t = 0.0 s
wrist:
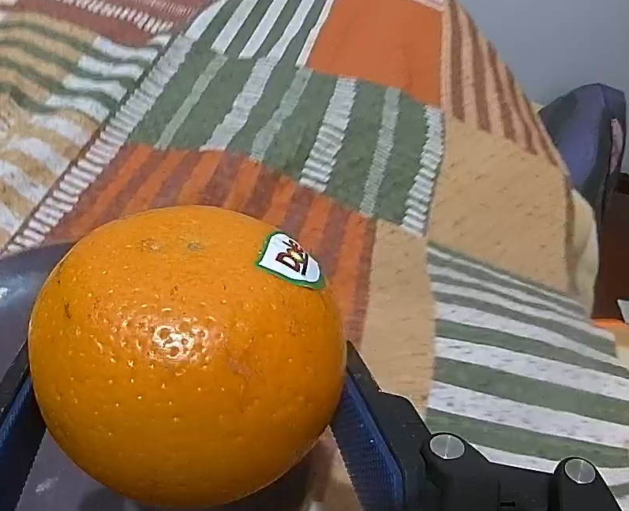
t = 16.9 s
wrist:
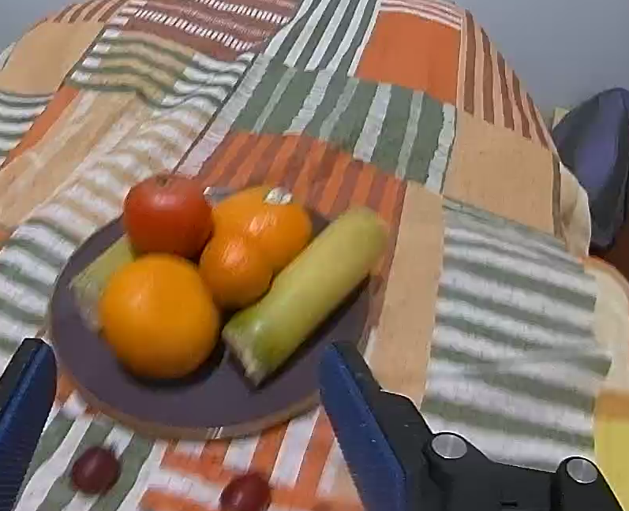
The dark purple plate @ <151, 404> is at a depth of 230 mm.
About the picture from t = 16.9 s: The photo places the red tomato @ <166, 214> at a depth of 248 mm.
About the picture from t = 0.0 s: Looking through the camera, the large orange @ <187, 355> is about 77 mm away.
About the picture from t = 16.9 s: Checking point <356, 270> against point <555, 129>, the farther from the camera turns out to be point <555, 129>.
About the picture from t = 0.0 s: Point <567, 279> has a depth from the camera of 318 mm.
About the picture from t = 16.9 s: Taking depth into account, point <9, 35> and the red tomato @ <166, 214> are 1518 mm apart.
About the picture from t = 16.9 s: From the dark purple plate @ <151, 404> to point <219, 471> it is 50 mm.
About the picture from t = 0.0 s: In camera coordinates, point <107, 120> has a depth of 289 mm.
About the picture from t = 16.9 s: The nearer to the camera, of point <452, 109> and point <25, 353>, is point <25, 353>.
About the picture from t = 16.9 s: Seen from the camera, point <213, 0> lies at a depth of 557 mm.
